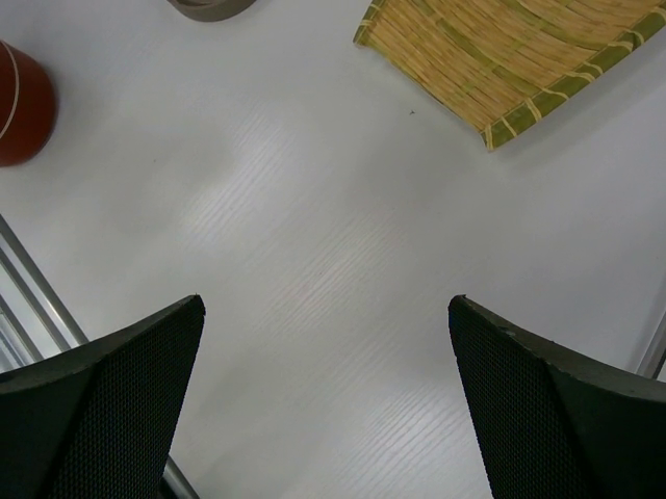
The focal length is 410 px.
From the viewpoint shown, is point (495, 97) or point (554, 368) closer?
point (554, 368)

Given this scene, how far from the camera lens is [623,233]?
0.254 m

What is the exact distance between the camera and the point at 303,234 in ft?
1.018

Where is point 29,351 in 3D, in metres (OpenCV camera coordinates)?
(-0.280, 0.091, 0.372)

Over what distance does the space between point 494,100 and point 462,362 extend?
0.187 m

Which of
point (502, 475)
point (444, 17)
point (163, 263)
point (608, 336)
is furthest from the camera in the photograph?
point (163, 263)

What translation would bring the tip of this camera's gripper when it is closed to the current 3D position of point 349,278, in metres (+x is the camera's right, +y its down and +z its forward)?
(0.016, -0.002, 0.150)

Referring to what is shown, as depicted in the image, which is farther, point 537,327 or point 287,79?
point 287,79

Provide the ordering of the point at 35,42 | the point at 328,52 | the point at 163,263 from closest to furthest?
the point at 328,52 < the point at 163,263 < the point at 35,42

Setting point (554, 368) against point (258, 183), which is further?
point (258, 183)

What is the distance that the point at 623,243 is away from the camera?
0.254 m

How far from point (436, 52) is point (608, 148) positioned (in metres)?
0.127

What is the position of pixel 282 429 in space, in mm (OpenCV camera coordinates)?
(-38, 133, 305)

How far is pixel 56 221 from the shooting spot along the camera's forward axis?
1.233 feet

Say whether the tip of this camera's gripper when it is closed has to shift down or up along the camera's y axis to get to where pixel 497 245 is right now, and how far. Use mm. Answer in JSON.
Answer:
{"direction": "up", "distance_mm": 25}

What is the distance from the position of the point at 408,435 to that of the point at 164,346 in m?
0.217

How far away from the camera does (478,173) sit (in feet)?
0.918

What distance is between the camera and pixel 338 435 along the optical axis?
29.4 cm

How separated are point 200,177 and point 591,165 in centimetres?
28.8

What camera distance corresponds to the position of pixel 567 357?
0.305 feet

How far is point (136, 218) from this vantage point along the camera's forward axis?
0.352 m

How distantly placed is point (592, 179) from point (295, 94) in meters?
0.220

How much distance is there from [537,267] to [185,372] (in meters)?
0.228

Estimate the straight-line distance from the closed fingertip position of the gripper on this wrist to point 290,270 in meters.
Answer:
0.165

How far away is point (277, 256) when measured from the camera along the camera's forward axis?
0.315 meters

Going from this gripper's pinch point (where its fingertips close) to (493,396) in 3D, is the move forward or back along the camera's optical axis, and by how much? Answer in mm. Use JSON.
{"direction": "back", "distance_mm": 38}

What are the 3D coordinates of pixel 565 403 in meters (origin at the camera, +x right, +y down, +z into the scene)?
(0.045, 0.029, 0.078)
